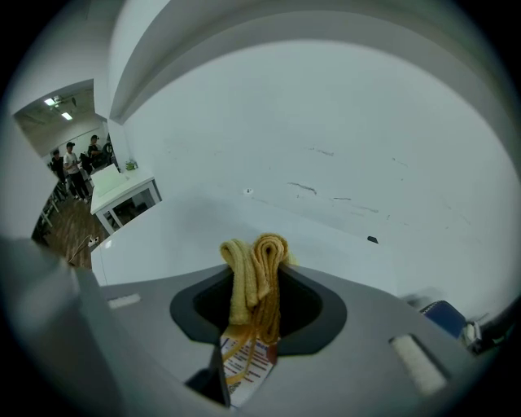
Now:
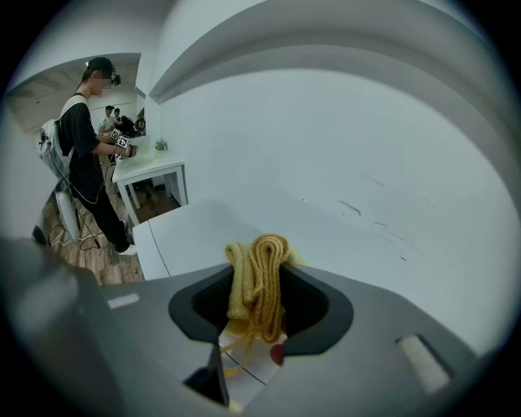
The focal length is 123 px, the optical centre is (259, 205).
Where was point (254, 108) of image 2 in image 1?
[191, 110]
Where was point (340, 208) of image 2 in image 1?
[293, 191]
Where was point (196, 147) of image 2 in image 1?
[158, 160]
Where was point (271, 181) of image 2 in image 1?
[223, 178]
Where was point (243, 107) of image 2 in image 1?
[183, 111]
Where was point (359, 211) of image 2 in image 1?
[313, 189]
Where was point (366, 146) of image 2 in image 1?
[301, 115]
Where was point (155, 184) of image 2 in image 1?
[136, 204]
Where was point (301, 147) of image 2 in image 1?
[238, 137]
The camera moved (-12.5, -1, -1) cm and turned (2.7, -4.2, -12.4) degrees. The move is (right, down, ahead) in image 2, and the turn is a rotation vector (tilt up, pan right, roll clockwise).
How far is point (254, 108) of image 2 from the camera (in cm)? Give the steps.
In image 1: (191, 110)
Lens distortion: too large to triangulate
Depth by eye: about 39.8 cm
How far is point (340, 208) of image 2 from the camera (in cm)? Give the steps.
In image 1: (293, 191)
Lens distortion: too large to triangulate
Depth by eye: about 33.6 cm
